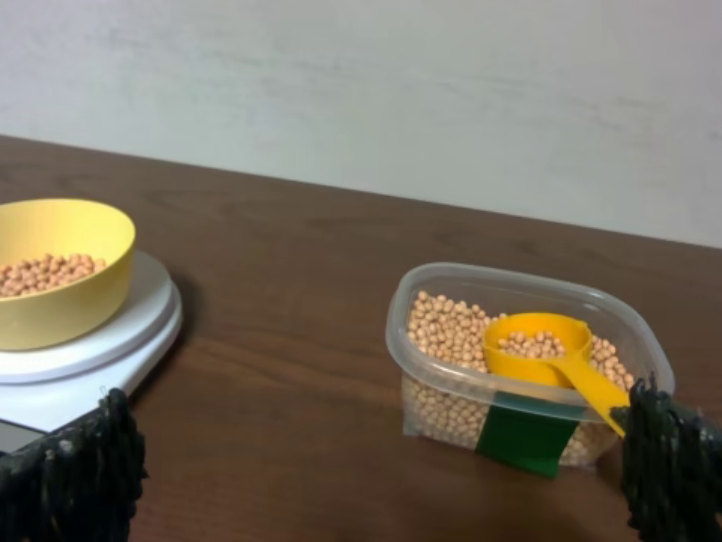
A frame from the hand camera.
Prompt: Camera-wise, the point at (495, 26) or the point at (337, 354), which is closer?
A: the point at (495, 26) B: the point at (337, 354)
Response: B

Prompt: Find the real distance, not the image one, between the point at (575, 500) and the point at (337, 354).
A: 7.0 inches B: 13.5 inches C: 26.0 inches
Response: A

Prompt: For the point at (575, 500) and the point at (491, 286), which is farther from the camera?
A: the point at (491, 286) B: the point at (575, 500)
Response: A

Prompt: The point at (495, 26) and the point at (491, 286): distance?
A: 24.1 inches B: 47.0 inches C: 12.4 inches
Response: C

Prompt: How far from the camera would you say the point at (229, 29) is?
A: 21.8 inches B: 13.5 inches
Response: A

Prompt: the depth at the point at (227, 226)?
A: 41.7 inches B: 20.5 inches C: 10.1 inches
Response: B

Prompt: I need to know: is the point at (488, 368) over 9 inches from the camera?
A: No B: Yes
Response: B

